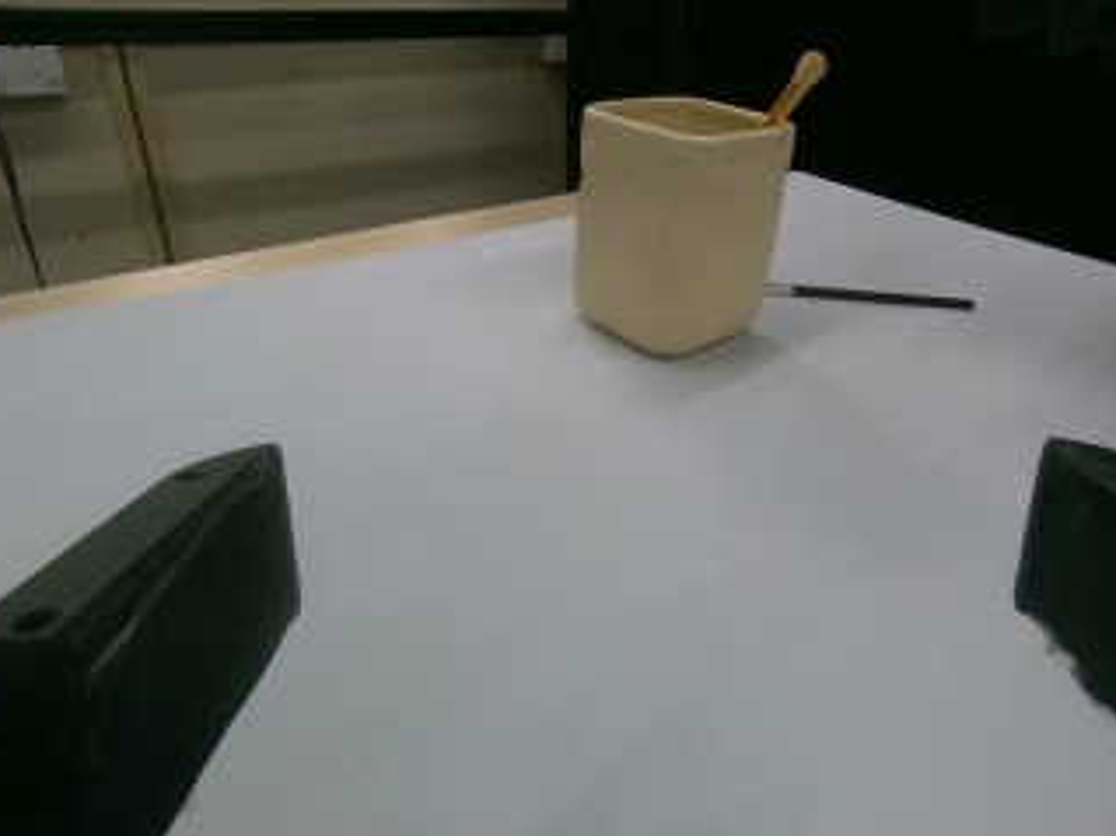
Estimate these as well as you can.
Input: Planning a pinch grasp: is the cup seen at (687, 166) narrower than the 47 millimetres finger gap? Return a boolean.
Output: false
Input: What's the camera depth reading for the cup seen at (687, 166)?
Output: ~325 millimetres
